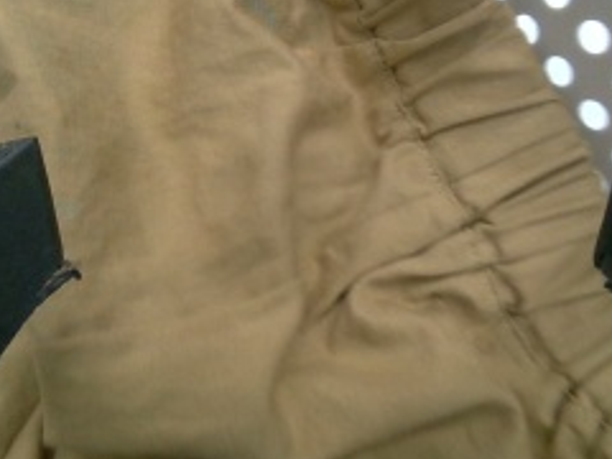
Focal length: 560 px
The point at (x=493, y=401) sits 13.3cm from the camera.
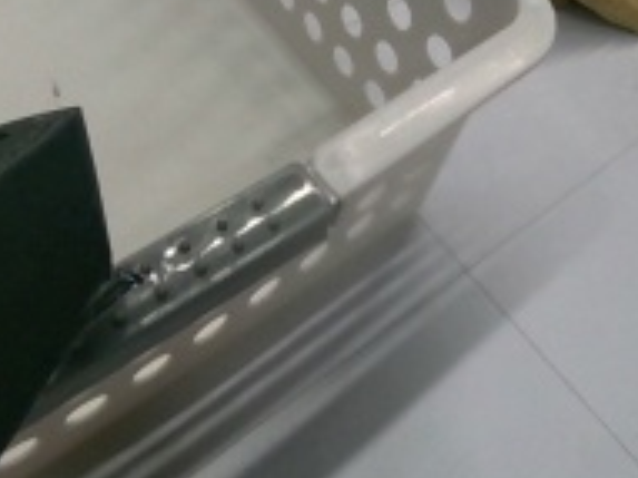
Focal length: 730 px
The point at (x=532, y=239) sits 21.0cm from the camera.
